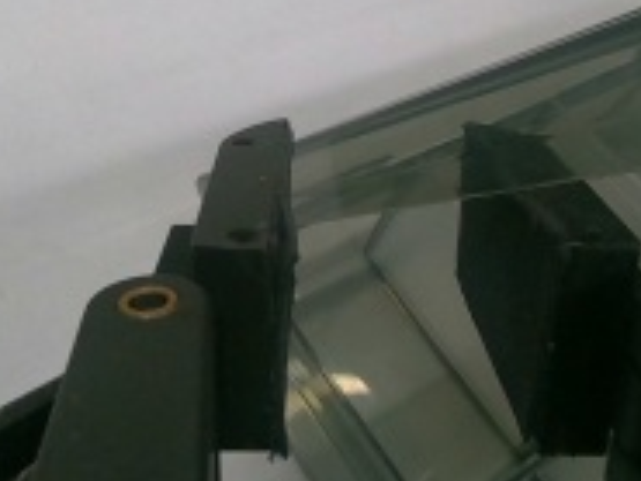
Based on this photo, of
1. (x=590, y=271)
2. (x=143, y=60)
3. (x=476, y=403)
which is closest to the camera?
(x=590, y=271)

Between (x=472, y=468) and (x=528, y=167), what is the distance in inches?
4.45

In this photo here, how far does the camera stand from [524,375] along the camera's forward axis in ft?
0.290

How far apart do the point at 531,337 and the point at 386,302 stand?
4.32 inches

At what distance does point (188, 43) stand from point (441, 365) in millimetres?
123

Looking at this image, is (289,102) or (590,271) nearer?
(590,271)

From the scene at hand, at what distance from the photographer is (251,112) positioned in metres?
0.221

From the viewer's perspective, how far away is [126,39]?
8.83 inches

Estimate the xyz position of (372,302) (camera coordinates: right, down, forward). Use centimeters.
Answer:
(1.3, 1.6, 19.5)

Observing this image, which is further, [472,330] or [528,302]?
[472,330]

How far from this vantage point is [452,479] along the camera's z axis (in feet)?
0.576

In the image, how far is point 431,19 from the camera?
10.42 inches

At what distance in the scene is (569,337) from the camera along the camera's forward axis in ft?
0.270

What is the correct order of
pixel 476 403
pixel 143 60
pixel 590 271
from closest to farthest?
pixel 590 271 → pixel 476 403 → pixel 143 60

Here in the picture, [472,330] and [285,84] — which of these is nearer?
[472,330]

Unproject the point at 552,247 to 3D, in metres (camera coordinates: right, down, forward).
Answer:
(0.025, 0.001, 0.081)

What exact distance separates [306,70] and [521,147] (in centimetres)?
16.1

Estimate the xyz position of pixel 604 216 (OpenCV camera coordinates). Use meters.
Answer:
(0.031, -0.003, 0.082)

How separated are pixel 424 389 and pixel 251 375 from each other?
0.360ft

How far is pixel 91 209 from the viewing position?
19.1cm

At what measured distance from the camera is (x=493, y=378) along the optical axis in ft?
0.612

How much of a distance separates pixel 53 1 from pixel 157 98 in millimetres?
49

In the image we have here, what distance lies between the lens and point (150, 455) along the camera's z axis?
57 millimetres
